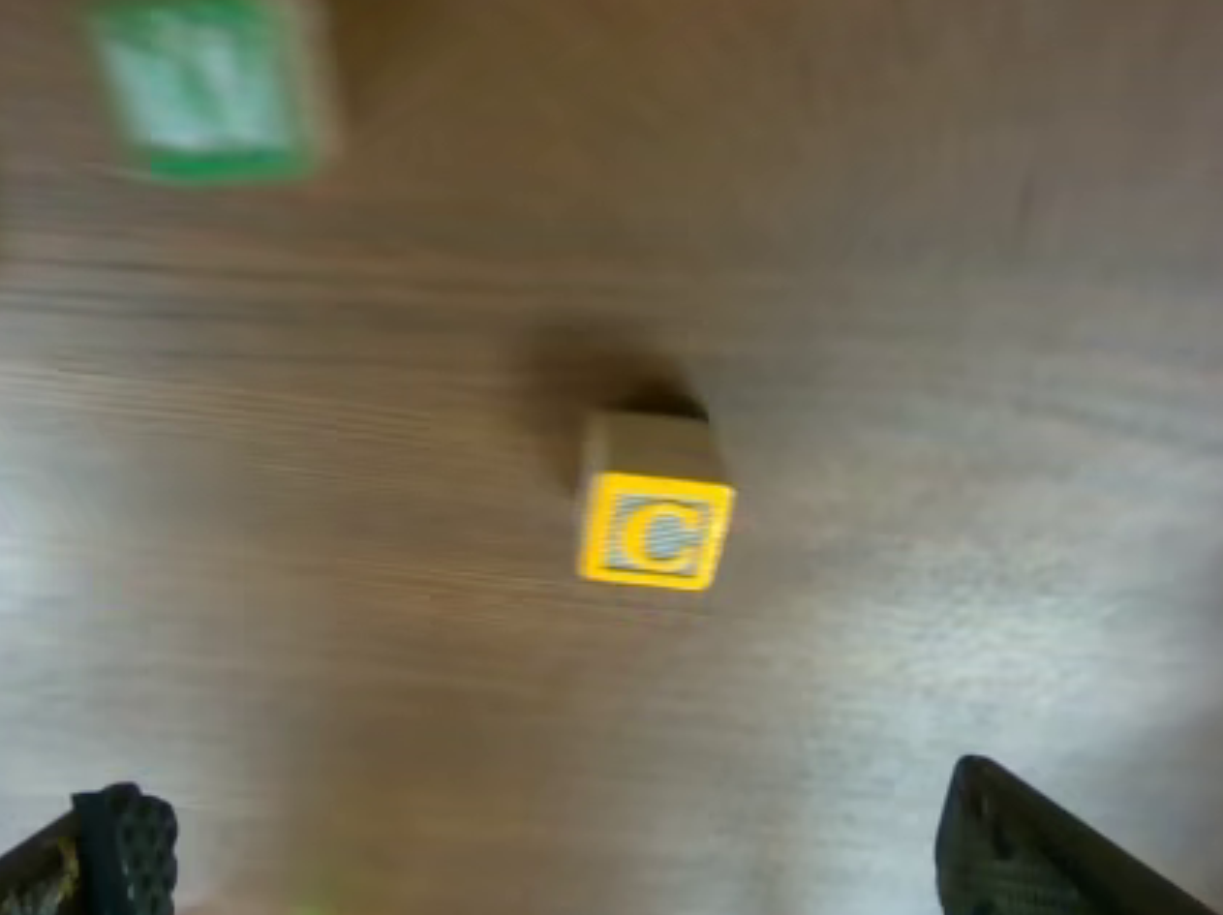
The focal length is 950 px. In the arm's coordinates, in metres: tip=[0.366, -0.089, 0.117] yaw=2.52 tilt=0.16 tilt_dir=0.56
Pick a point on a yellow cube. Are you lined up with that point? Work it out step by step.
Yellow cube: pixel (660, 495)
Spot straight below the gripper: (562, 310)
Error right in the image: about 0.021 m
Error up in the image: about -0.026 m
Image right, in the arm's axes = (cos(yaw), sin(yaw)) = (cos(2.52), sin(2.52)) = (-0.813, 0.582)
Image up, in the arm's axes = (-sin(yaw), cos(yaw)) = (-0.582, -0.813)
Move = error right * image right + error up * image up = 0.021 * (-0.813, 0.582) + (-0.026) * (-0.582, -0.813) = (-0.002, 0.033) m
Goal = tip + move = (0.366, -0.089) + (-0.002, 0.033) = (0.364, -0.056) m
Distance to move = sqrt((-0.002)^2 + 0.033^2) = 0.033 m
Lined up (within 0.02 m)? 0.033 >= 0.02, so no
